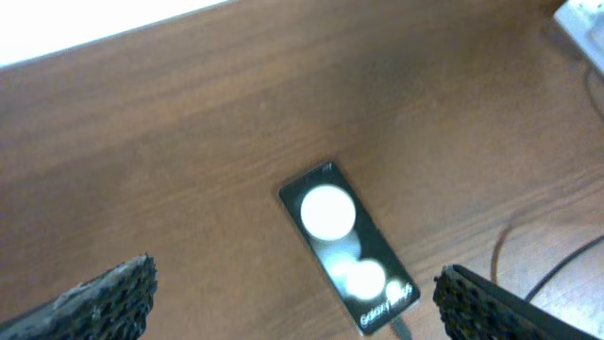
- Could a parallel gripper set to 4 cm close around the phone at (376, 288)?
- no
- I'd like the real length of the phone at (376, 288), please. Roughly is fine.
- around 16 cm
